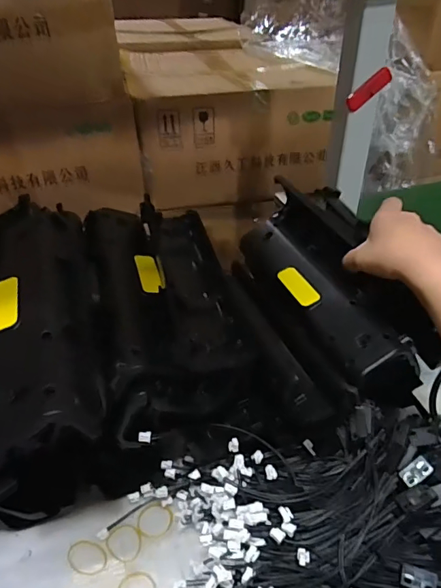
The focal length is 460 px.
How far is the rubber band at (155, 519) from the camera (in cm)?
40.6
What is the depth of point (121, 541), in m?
0.389
